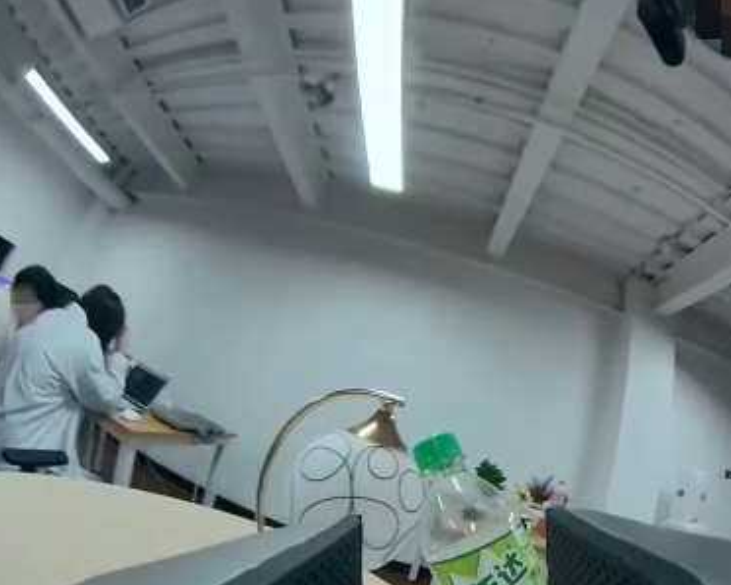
Which is the more faraway one, point (252, 152) or point (305, 481)? Answer: Point (252, 152) is the farther one.
Which is the more faraway one, point (223, 260) or point (539, 489)? Answer: Point (223, 260) is the farther one.
I want to know how far point (541, 446) is from the camera. Answer: That's 1.83 m.
Distance between point (252, 152) and point (223, 260) please Answer: Around 1.07 m, point to point.
From this vantage point, how far off is point (649, 283)? Answer: It's 2.04 m away.
How distant is point (649, 283) from point (539, 489)? Answer: It's about 2.24 m.
